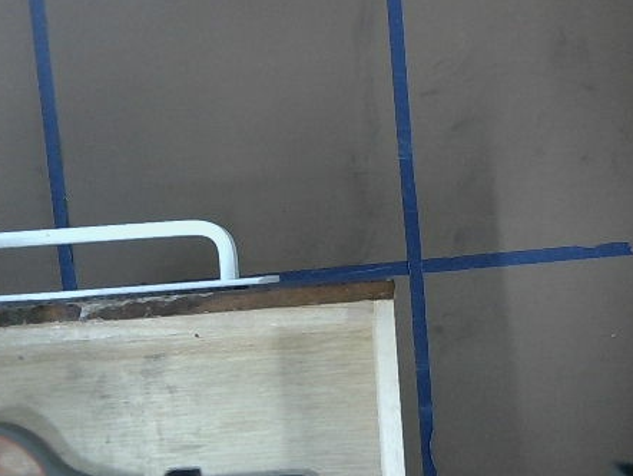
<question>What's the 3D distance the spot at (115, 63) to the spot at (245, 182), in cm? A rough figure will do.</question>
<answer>Roughly 12 centimeters in a straight line.</answer>
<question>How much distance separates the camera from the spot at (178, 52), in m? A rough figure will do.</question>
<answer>Looks like 0.46 meters.</answer>
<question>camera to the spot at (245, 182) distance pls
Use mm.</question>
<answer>About 468 millimeters.</answer>
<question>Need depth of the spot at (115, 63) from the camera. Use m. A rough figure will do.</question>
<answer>Maybe 0.46 meters.</answer>
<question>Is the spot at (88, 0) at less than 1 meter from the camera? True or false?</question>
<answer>true</answer>
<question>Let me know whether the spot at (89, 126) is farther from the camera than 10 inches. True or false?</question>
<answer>true</answer>
